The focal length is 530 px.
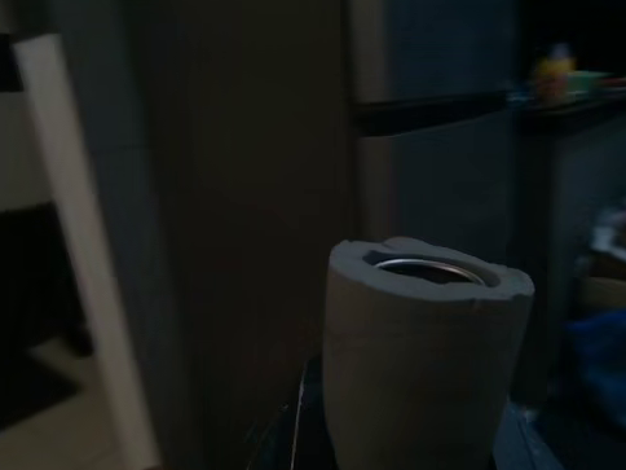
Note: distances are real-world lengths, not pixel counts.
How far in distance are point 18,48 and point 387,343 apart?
1.075 meters

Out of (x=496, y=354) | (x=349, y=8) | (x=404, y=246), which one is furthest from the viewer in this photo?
(x=349, y=8)

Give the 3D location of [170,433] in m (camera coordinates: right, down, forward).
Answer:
(-0.283, 0.394, 1.042)

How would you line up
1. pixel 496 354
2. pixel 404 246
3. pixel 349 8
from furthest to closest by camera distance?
1. pixel 349 8
2. pixel 404 246
3. pixel 496 354

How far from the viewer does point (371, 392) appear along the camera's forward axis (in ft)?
0.204

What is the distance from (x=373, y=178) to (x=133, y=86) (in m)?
0.505

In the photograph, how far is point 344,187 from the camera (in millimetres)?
700

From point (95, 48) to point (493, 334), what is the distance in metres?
0.998

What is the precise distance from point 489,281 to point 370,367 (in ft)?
0.069

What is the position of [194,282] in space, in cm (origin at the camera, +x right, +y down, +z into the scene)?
(-20.7, 8.5, 92.9)

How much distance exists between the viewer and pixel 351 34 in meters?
0.649

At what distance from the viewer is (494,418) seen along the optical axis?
64 mm

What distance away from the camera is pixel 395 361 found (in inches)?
2.37

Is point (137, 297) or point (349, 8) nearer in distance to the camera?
point (349, 8)

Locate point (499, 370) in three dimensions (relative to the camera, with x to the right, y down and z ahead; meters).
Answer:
(0.023, 0.017, 0.062)

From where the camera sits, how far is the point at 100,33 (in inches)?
36.39

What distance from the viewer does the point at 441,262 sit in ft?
0.251

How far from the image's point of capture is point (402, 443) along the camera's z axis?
0.062m

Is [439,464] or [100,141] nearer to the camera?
[439,464]

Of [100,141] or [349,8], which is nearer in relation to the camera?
[349,8]

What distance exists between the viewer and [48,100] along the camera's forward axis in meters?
0.925

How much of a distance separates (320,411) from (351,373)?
1.2 centimetres

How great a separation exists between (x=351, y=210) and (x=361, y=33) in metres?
0.222
